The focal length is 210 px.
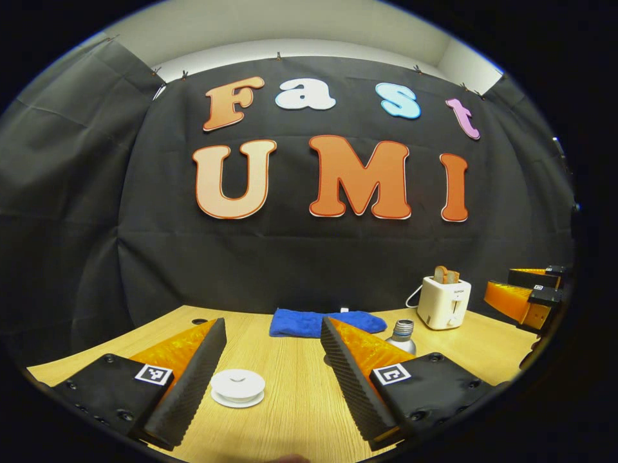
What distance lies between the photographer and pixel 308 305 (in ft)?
2.302

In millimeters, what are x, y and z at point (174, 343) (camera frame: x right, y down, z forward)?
(-75, 75, 84)

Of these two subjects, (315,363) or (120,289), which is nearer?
(315,363)

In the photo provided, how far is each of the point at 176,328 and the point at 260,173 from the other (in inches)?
25.45

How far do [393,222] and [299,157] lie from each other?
1.351 ft

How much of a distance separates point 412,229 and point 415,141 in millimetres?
394

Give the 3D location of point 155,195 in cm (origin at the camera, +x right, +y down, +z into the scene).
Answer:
(-56.9, -16.1, 60.9)

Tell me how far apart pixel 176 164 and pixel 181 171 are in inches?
1.66

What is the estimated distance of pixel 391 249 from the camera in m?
0.696

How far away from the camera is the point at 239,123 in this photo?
645 mm

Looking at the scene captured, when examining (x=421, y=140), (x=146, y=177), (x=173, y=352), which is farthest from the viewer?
(x=421, y=140)

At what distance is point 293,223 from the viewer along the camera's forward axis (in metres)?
0.677

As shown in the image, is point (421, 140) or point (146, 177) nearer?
point (146, 177)

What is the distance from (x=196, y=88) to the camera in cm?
62.2

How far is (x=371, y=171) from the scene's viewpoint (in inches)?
25.93

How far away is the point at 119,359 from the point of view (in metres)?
0.045

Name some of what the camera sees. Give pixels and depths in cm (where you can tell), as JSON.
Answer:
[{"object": "metal water bottle", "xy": [403, 333]}, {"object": "white toaster", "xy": [444, 301]}, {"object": "wooden table", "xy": [288, 411]}, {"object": "white lidded teacup", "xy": [237, 388]}, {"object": "folded blue towel", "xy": [299, 324], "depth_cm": 56.3}]

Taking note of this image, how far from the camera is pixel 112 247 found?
504 mm
